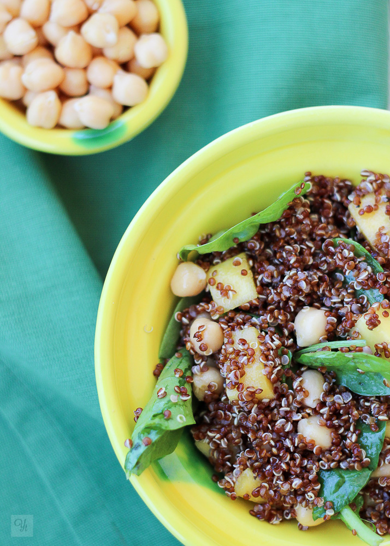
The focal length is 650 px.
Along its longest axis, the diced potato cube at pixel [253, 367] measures 2 cm.
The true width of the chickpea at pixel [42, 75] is 1 cm.
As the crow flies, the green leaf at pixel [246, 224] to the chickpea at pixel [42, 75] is 8 cm.
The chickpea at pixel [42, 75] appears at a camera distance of 20 cm.
